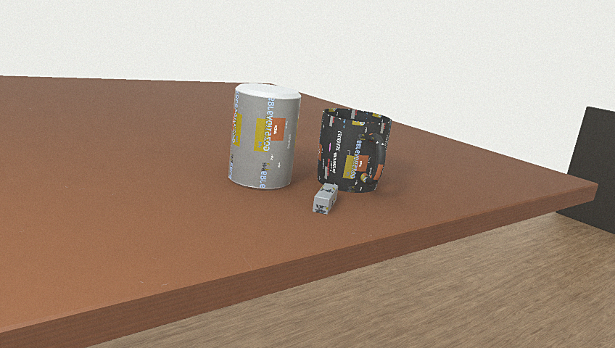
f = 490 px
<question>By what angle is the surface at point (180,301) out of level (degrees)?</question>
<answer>90 deg.</answer>
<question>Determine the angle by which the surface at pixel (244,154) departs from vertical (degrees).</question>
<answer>0 deg.</answer>
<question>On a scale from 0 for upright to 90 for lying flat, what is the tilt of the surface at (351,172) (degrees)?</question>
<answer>5 deg.</answer>
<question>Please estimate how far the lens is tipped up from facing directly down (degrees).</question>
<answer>73 deg.</answer>
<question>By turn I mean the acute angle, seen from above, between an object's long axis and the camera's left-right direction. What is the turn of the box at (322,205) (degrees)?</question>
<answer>76 deg.</answer>
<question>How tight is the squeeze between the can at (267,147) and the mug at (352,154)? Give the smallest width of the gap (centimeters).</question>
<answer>3 cm.</answer>
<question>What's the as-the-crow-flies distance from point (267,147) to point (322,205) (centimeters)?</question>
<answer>9 cm.</answer>
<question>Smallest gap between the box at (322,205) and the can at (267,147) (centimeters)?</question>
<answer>4 cm.</answer>
